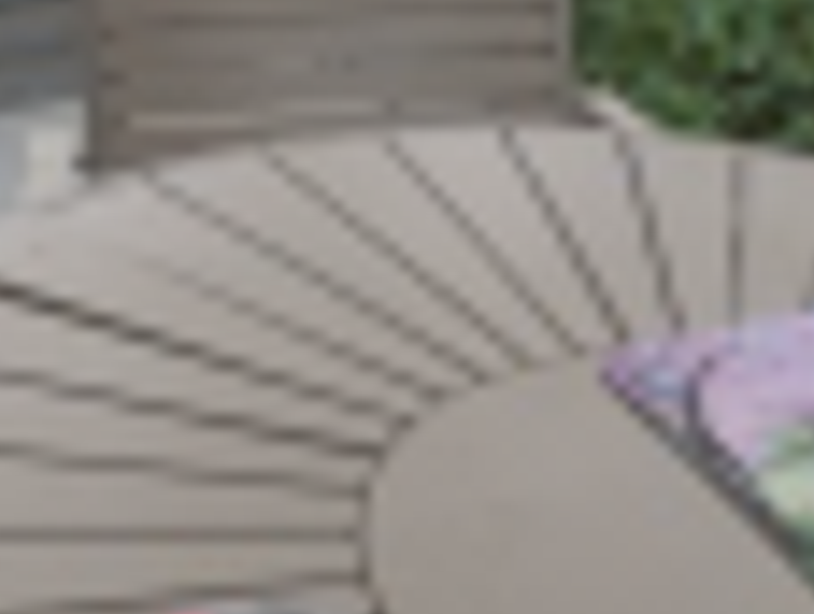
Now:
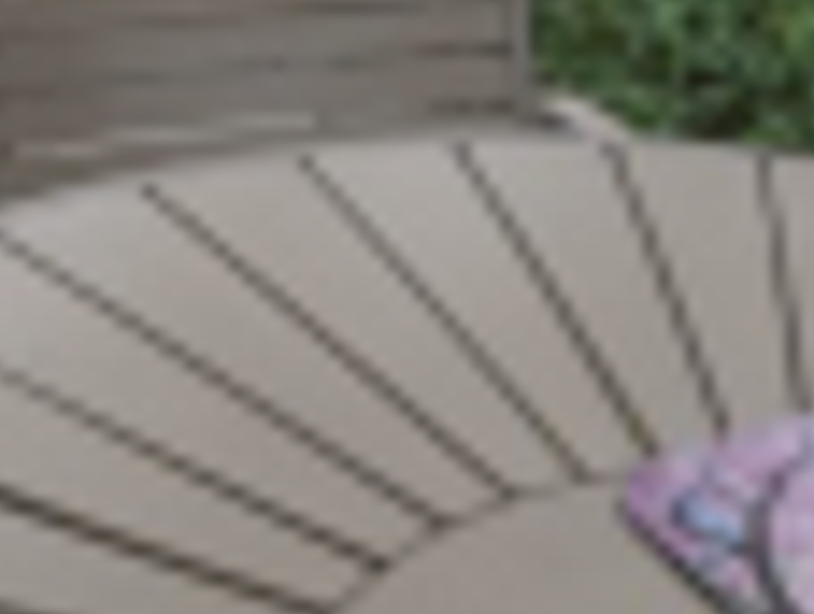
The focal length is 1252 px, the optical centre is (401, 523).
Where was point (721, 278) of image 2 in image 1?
[692, 235]
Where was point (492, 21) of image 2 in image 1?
[540, 28]
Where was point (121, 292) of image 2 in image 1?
[256, 227]
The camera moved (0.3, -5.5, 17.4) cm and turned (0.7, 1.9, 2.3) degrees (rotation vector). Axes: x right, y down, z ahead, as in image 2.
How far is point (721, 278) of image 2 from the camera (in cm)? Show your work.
Same point in image 1: (692, 235)
Lens distortion: too large to triangulate
Depth: about 46.6 cm
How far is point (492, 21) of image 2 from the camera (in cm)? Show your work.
Same point in image 1: (540, 28)
Lens distortion: too large to triangulate
Depth: about 101.2 cm
